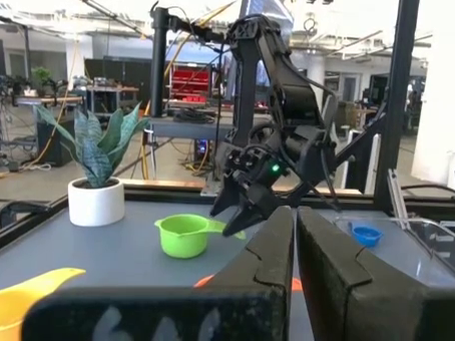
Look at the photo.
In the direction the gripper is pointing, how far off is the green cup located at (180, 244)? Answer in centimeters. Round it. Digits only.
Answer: 33
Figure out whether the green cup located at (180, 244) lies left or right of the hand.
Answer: left
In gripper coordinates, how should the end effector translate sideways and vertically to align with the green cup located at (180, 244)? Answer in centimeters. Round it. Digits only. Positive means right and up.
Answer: (-14, -23)
